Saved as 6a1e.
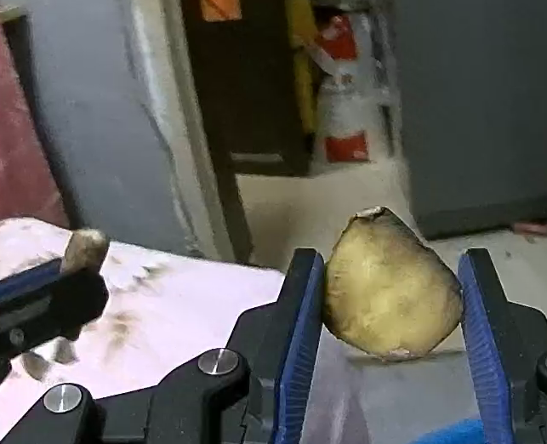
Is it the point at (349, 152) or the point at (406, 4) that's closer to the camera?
The point at (406, 4)
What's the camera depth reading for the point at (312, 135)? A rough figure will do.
~173 cm
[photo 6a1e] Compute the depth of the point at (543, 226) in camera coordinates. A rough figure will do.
~116 cm
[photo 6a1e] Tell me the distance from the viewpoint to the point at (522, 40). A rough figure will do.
~94 cm
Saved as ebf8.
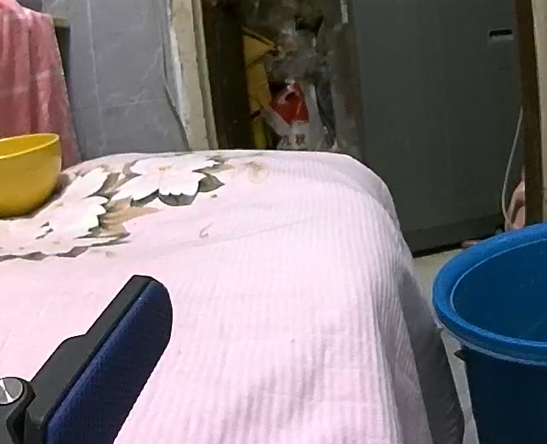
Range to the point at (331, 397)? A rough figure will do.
~22 cm
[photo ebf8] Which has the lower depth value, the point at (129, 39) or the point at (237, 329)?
The point at (237, 329)
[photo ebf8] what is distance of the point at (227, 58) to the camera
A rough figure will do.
~168 cm
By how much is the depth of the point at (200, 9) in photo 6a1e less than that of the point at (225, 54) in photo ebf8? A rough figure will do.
86 cm
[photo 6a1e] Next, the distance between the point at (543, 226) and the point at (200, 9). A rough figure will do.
~93 cm
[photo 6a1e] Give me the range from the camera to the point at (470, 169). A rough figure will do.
~113 cm
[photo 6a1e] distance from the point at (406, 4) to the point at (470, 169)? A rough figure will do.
~41 cm
